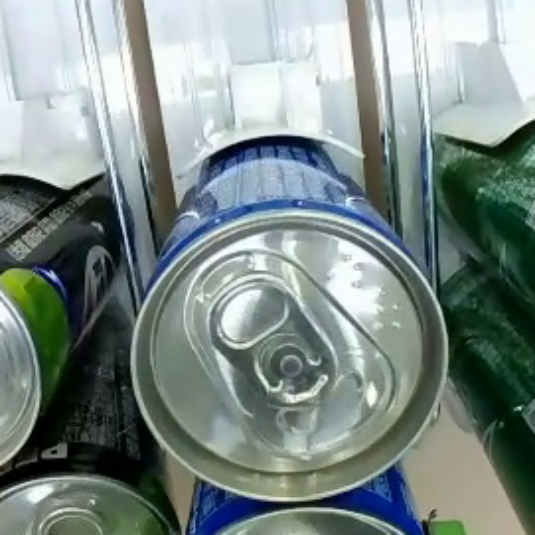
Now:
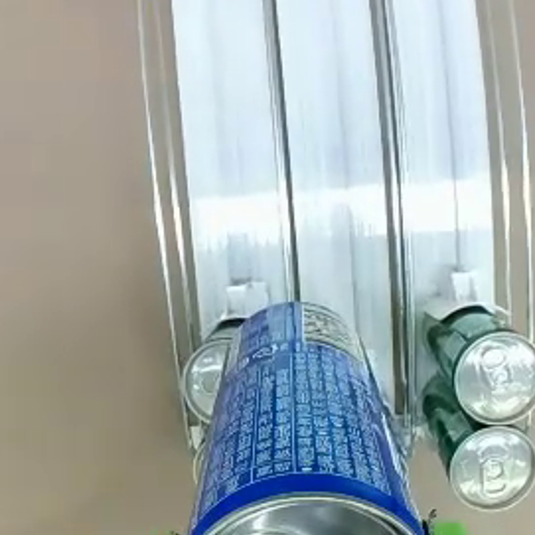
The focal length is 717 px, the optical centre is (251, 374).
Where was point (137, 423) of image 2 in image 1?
out of view
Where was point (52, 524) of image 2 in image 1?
out of view
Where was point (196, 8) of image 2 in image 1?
out of view
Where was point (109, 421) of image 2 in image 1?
out of view
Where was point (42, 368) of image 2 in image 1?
out of view
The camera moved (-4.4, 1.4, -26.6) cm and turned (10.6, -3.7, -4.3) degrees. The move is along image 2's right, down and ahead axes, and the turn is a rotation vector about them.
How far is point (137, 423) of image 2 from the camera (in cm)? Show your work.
Match in image 1: out of view, so can't triangulate
Depth by eye ≈ 54.7 cm
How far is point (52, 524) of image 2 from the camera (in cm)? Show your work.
Match in image 1: out of view, so can't triangulate
Depth by eye ≈ 57.8 cm
